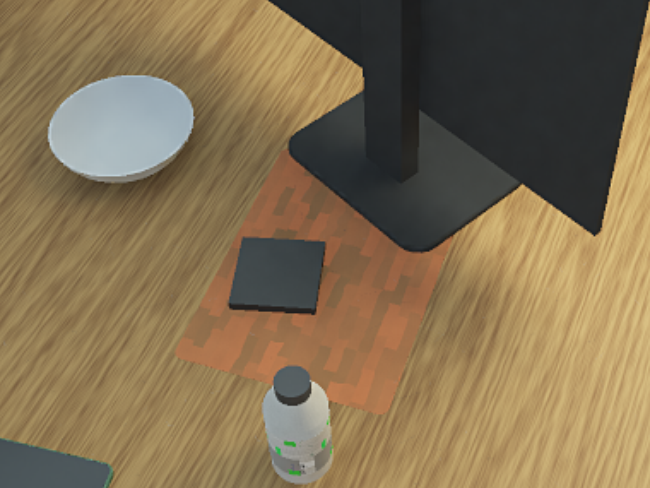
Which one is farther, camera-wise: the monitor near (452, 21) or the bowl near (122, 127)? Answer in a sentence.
Comparing how far the monitor near (452, 21) and the bowl near (122, 127) are from the camera, the farther is the bowl.
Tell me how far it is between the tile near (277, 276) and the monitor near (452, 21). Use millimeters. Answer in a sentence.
The distance separating the tile near (277, 276) and the monitor near (452, 21) is roughly 298mm.
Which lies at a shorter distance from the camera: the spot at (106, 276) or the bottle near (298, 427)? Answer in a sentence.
Weighing the spot at (106, 276) against the bottle near (298, 427) for camera distance, the nearer is the bottle near (298, 427).
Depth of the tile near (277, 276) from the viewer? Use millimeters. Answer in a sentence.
The camera sees the tile near (277, 276) at a depth of 1084mm.
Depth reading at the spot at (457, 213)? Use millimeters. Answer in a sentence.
Seen from the camera, the spot at (457, 213) lies at a depth of 1125mm.
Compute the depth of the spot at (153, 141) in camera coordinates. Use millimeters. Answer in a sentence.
The spot at (153, 141) lies at roughly 1225mm from the camera.
